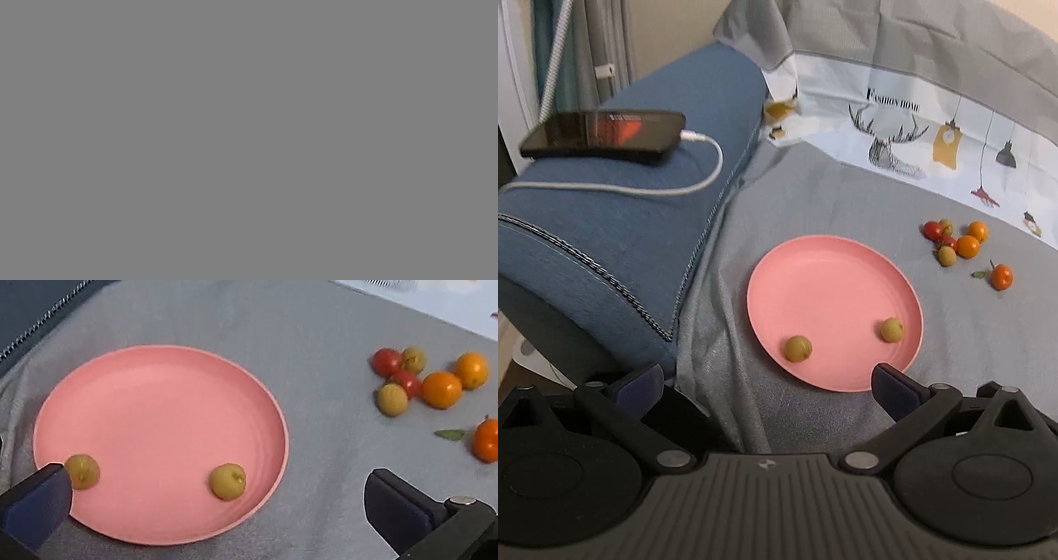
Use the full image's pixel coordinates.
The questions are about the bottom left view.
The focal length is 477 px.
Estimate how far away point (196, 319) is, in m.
0.508
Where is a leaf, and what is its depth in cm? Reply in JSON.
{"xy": [450, 435], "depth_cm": 40.9}
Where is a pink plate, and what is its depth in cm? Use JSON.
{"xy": [160, 403], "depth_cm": 40.7}
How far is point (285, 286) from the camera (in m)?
0.573
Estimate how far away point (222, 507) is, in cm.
33.5
